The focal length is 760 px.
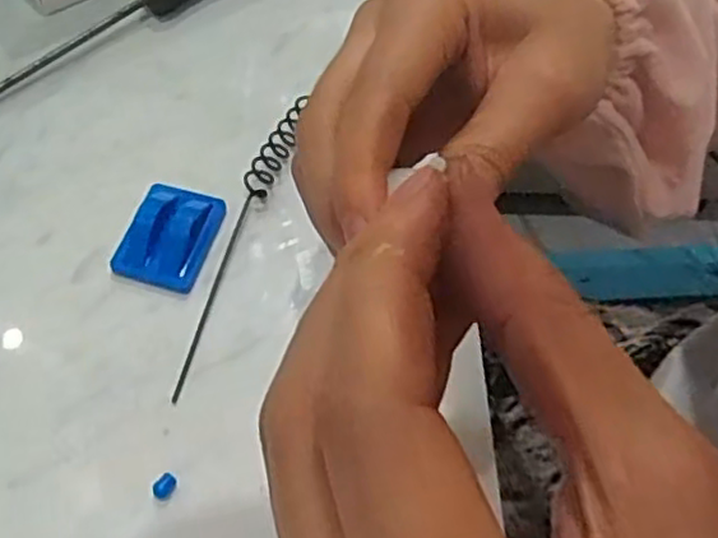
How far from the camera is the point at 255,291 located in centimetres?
29.7

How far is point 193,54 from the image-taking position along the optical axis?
36.5 centimetres

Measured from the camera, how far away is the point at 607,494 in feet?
0.401

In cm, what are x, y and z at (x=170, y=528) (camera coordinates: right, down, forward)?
(-6.1, 7.9, 24.8)

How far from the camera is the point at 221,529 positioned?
9.79 inches

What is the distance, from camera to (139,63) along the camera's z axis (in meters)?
0.357

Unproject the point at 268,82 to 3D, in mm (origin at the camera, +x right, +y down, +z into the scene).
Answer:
(-45, -91, 357)

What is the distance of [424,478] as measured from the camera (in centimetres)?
10.3

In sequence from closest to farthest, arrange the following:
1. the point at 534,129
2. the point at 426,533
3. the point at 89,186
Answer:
the point at 426,533, the point at 534,129, the point at 89,186

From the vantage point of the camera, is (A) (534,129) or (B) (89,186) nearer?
(A) (534,129)

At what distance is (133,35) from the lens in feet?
1.214

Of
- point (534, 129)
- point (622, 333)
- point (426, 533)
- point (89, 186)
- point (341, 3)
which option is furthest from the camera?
point (622, 333)

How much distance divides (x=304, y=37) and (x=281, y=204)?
0.106 meters

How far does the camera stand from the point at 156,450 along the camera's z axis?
0.859 ft

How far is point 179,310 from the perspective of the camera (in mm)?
290

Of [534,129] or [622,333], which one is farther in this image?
[622,333]

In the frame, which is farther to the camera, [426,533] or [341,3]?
[341,3]

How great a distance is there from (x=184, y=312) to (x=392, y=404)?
0.196 metres

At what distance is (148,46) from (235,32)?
0.046 m

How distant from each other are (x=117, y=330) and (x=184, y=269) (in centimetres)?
3.4

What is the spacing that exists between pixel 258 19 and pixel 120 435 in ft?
0.729

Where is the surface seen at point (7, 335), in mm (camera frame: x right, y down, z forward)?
(-133, 25, 277)

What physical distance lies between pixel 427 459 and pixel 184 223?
21.5 centimetres
